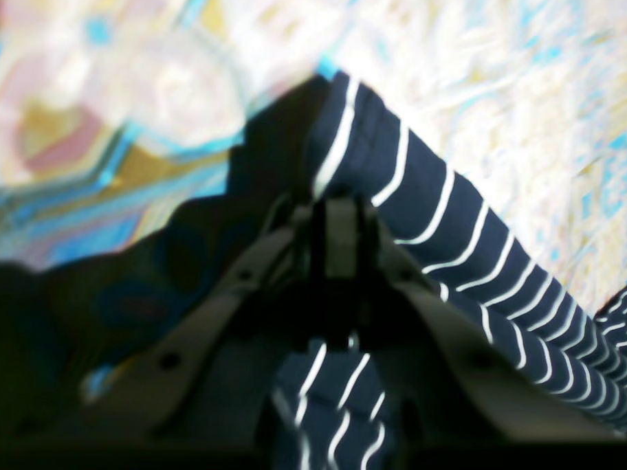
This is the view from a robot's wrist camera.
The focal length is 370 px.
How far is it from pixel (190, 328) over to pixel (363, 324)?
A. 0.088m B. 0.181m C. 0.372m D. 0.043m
D. 0.043m
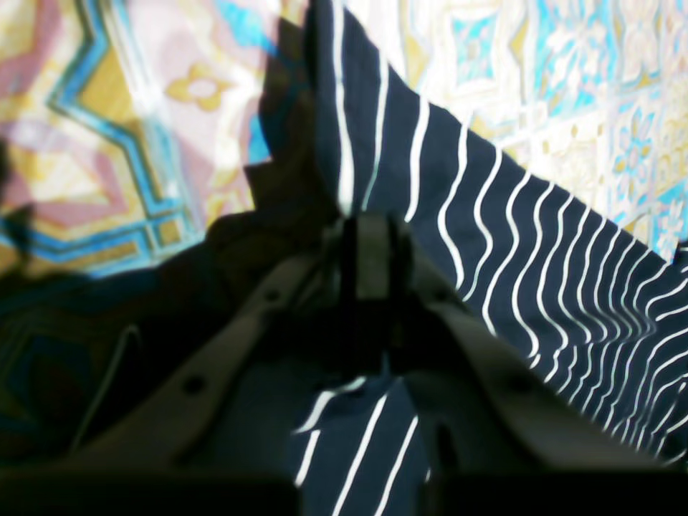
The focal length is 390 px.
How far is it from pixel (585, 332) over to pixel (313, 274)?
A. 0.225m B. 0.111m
A. 0.225m
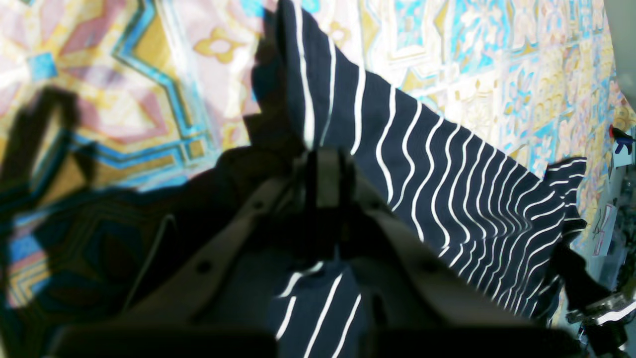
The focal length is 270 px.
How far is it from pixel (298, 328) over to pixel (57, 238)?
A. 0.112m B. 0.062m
A. 0.112m
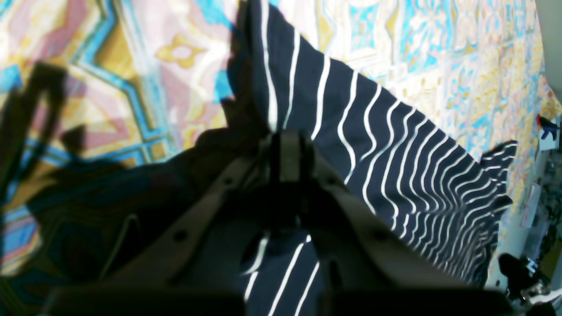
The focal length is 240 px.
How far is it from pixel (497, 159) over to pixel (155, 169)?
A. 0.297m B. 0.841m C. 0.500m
C. 0.500m
